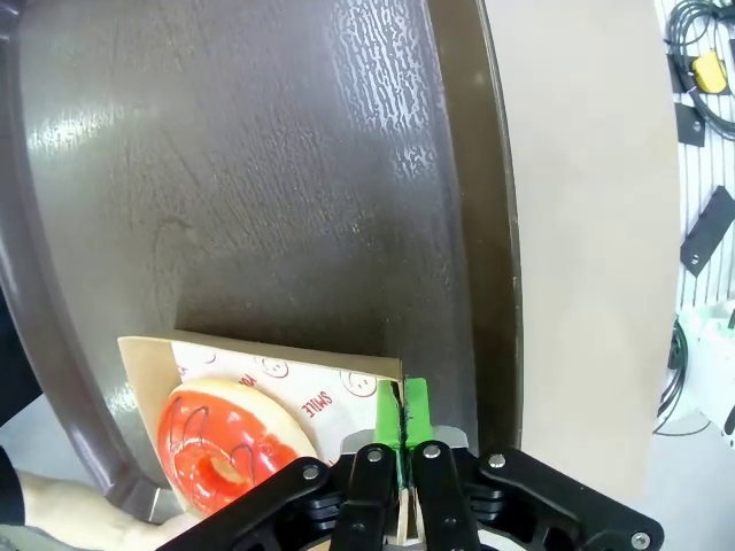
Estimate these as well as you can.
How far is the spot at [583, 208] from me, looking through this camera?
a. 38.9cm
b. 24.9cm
a

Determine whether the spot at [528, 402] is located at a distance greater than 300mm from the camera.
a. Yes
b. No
a

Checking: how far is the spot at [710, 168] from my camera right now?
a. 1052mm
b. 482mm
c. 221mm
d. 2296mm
b

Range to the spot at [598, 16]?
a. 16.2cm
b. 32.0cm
b

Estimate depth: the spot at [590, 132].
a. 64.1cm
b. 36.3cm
b

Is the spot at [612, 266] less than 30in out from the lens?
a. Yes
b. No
a

